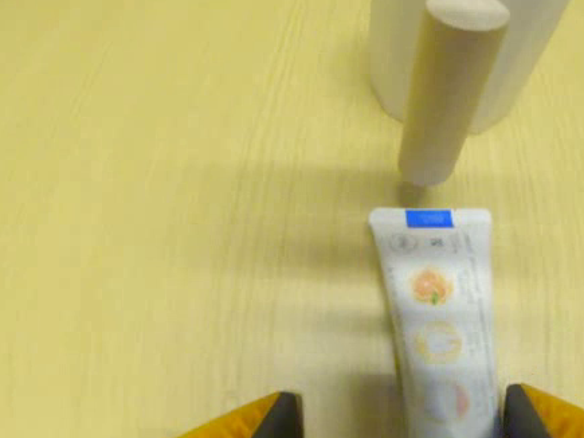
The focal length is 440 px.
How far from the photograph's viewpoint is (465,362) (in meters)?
0.141

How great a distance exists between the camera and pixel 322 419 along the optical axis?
148 millimetres

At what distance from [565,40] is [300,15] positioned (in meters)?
0.175

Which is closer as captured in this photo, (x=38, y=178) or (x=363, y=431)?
(x=363, y=431)

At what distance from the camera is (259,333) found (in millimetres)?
166

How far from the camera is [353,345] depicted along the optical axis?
0.158 meters

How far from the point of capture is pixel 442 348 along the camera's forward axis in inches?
5.69

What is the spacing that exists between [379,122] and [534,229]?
3.69 inches

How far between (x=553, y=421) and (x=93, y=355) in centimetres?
18.5

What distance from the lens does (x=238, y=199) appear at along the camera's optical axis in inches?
7.55

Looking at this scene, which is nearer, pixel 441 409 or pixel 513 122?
pixel 441 409

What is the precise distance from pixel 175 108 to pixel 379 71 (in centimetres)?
11.1

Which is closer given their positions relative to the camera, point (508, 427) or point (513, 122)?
point (508, 427)

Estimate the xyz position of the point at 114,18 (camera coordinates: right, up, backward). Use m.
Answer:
(-0.150, 0.171, -0.279)

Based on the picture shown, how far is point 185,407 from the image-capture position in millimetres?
157

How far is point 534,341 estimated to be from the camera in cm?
14.5

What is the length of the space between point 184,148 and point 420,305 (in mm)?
141

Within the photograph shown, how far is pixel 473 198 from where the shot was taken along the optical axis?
176 millimetres

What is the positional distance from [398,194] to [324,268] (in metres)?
0.049

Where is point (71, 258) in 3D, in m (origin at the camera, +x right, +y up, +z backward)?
(-0.112, -0.022, -0.193)

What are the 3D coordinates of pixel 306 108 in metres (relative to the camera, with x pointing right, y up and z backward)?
(0.006, 0.063, -0.209)
